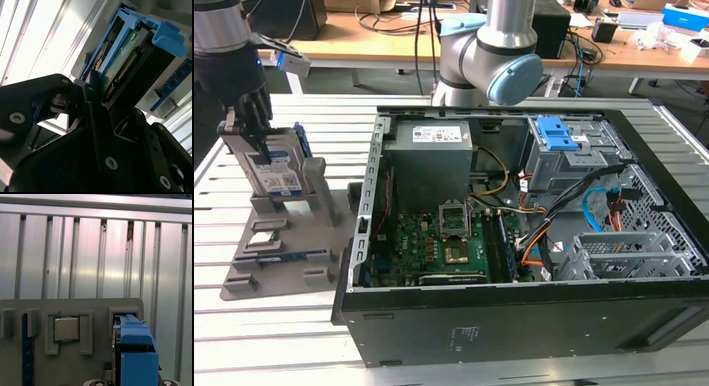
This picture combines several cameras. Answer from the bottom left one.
A gripper closing on the silver processor chip at pixel [67, 329] needs an opening of about 3 cm.
From the silver processor chip at pixel [67, 329] to the holder at pixel [94, 304] it is 5 cm.
Out of the disk at pixel [136, 357] and the holder at pixel [94, 304], closest to the camera is the disk.
A straight line from the blue memory stick at pixel [25, 342] to the disk at pixel [136, 357] would be 19 cm long.
The camera's distance to the blue memory stick at pixel [25, 342] comes out to 25 cm.
